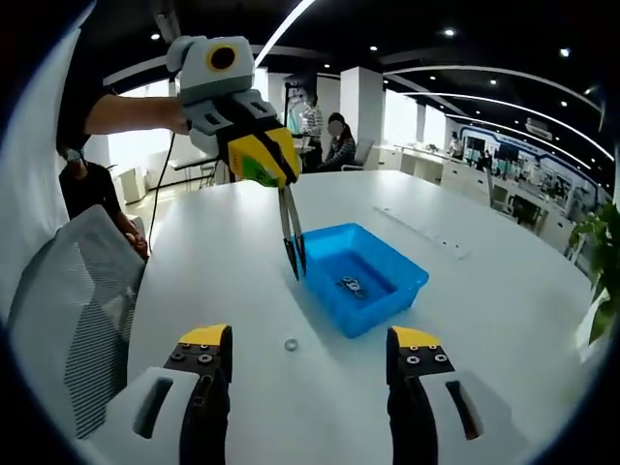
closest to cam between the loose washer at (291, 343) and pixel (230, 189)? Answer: loose washer at (291, 343)
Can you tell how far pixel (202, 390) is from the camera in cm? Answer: 6.8
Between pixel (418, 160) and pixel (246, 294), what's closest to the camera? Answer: pixel (246, 294)
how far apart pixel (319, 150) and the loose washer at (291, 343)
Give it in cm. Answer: 250.6
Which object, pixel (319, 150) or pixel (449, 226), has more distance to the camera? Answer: pixel (319, 150)
